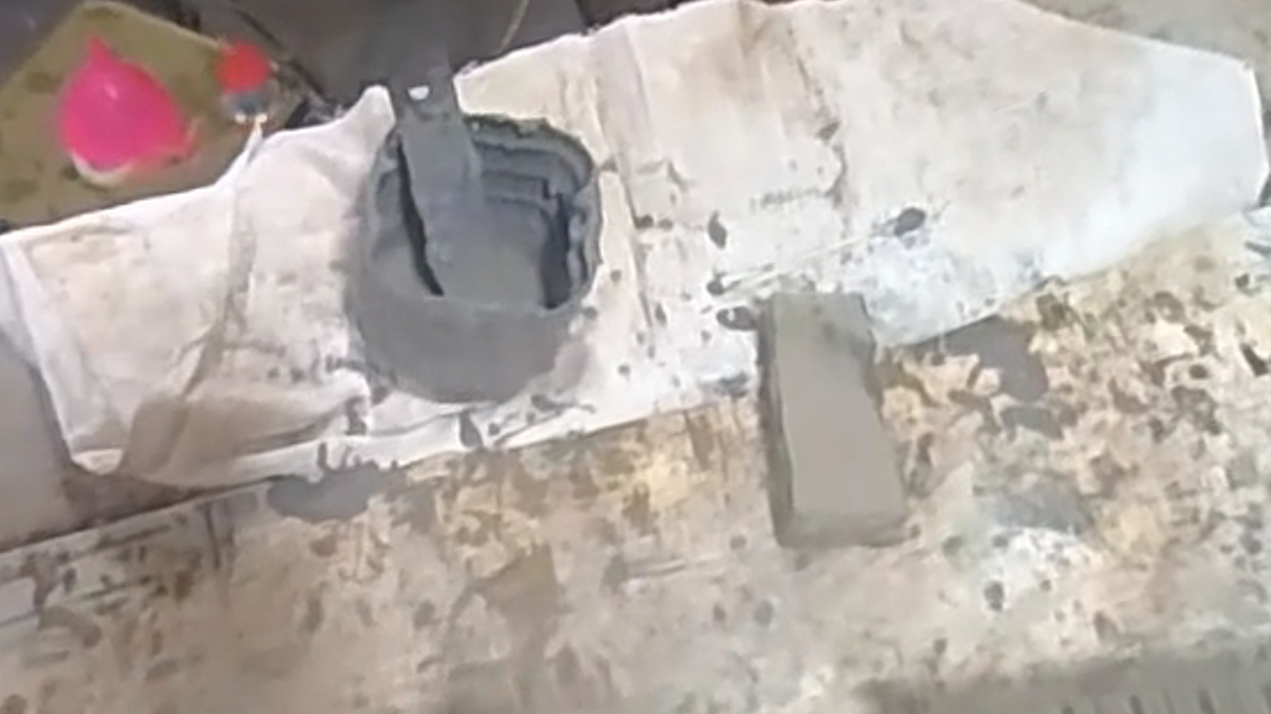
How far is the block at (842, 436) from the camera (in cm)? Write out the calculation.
Opposite edges: (820, 293), (842, 546)
Actual size: about 7.1 cm
Apparent size = sqrt((842 - 820)^2 + (546 - 293)^2) = 254 px
Focal length: about 1470 px
Depth = focal length * actual size / apparent size = 1470 * 7.1 / 254 = 41.1 cm
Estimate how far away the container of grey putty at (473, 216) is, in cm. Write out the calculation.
Opposite edges: (447, 71), (447, 402)
Actual size: about 9.3 cm
Apparent size = 402 - 71 = 331 px
Depth = focal length * actual size / apparent size = 1470 * 9.3 / 331 = 41.3 cm
